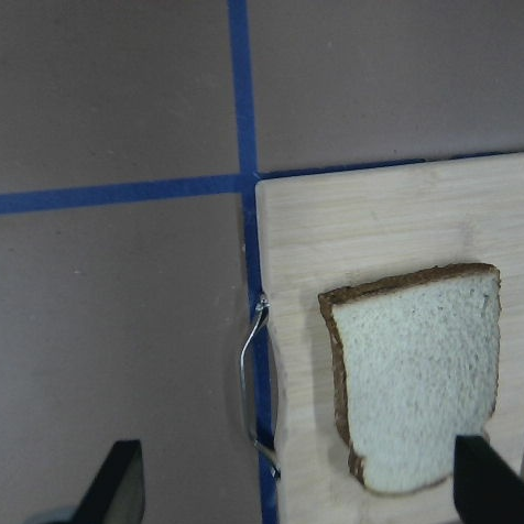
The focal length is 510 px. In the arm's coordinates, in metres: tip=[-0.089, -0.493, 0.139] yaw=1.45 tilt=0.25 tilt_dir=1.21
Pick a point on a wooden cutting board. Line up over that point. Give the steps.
Wooden cutting board: at (344, 228)
Spot straight below the gripper: (221, 328)
Error right in the image ≈ 0.068 m
Error up in the image ≈ 0.055 m
Image right, in the arm's axes = (cos(yaw), sin(yaw)) = (cos(1.45), sin(1.45)) = (0.121, 0.993)
Image up, in the arm's axes = (-sin(yaw), cos(yaw)) = (-0.993, 0.121)
Move = error right · image right + error up · image up = 0.068 · (0.121, 0.993) + 0.055 · (-0.993, 0.121) = (-0.046, 0.074) m
Target = tip + move = (-0.089, -0.493) + (-0.046, 0.074) = (-0.135, -0.419) m
Length of the move = √((-0.046)² + 0.074²) = 0.087 m
Lined up before moving (within 0.02 m)? 0.087 ≥ 0.02, so no
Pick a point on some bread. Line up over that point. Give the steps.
Bread: at (414, 336)
Spot straight below the gripper: (221, 328)
Error right in the image ≈ 0.109 m
Error up in the image ≈ -0.009 m
Image right, in the arm's axes = (cos(yaw), sin(yaw)) = (cos(1.45), sin(1.45)) = (0.121, 0.993)
Image up, in the arm's axes = (-sin(yaw), cos(yaw)) = (-0.993, 0.121)
Move = error right · image right + error up · image up = 0.109 · (0.121, 0.993) + (-0.009) · (-0.993, 0.121) = (0.022, 0.107) m
Target = tip + move = (-0.089, -0.493) + (0.022, 0.107) = (-0.067, -0.386) m
Length of the move = √(0.022² + 0.107²) = 0.109 m
Lined up before moving (within 0.02 m)? 0.109 ≥ 0.02, so no
